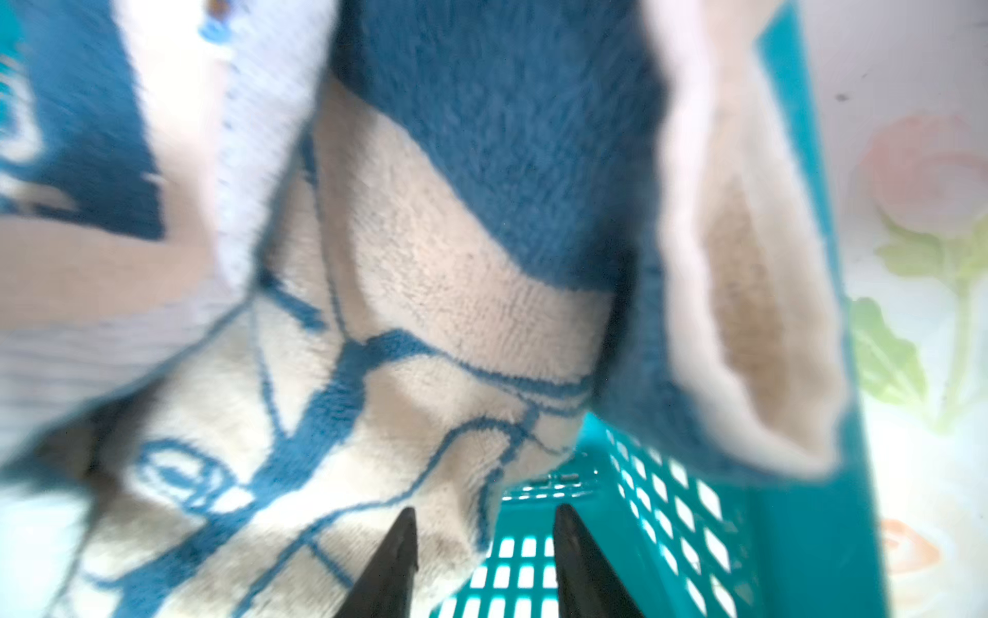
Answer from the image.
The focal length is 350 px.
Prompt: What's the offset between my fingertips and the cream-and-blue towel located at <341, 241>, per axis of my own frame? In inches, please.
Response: 1.3 to the left; 2.7 up; 0.5 forward

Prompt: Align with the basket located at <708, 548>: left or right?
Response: right

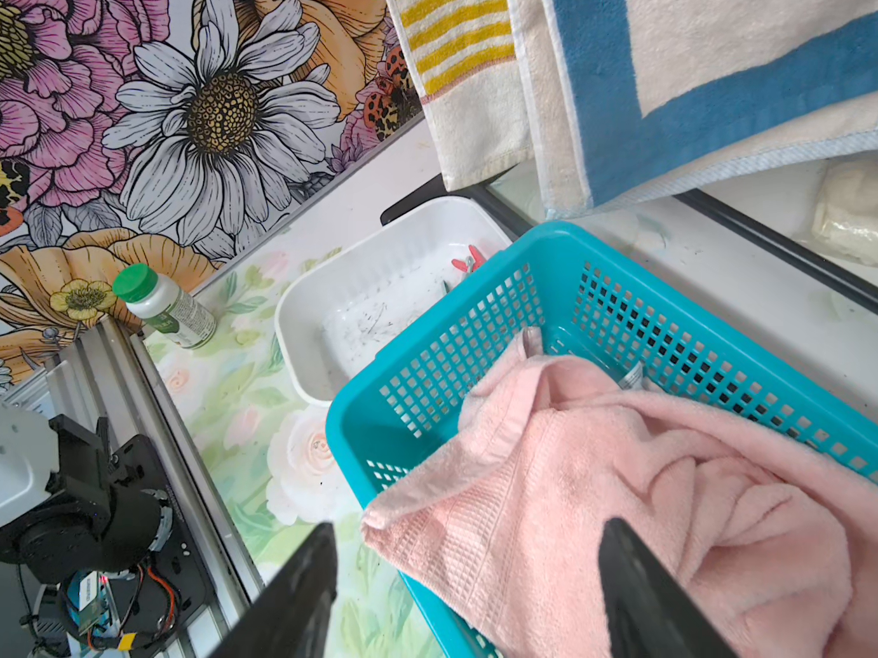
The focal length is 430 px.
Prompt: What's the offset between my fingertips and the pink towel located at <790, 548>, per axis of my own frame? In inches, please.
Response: 7.2 to the right; 5.6 down; 3.8 forward

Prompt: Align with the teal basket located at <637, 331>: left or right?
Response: right

